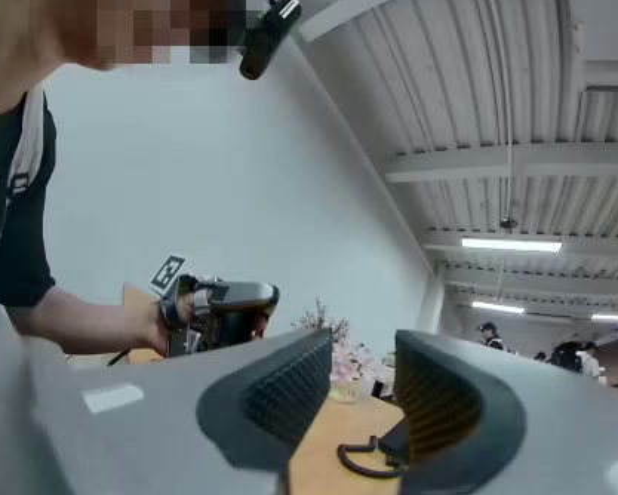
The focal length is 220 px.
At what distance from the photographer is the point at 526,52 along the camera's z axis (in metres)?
0.713

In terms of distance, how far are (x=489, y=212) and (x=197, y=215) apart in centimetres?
324.7

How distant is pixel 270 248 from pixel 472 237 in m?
2.223

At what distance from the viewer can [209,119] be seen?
1.243 m

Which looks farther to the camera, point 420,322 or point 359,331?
point 420,322

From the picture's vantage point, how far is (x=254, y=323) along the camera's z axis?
0.269 meters

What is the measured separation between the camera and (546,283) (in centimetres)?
270.6

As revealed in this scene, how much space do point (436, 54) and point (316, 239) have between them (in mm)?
1838

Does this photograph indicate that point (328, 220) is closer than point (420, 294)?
Yes

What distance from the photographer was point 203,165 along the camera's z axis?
1.288 m

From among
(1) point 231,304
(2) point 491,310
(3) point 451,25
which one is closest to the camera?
(1) point 231,304

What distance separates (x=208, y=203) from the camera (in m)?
1.351

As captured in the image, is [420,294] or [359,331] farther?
[420,294]

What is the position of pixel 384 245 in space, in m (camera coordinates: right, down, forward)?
(0.929, -0.017, 2.663)

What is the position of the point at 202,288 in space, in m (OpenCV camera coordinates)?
(-0.131, 0.051, 0.274)

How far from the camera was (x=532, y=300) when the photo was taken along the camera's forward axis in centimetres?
343.0

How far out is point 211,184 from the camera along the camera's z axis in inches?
52.69

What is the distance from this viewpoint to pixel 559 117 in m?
0.903

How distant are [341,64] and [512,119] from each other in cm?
163.9

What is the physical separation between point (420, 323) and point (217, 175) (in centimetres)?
404.9

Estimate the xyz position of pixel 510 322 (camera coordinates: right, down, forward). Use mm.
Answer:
(4346, 1857, 3644)

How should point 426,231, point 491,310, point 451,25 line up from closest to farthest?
point 451,25
point 426,231
point 491,310

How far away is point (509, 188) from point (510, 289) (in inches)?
118.61
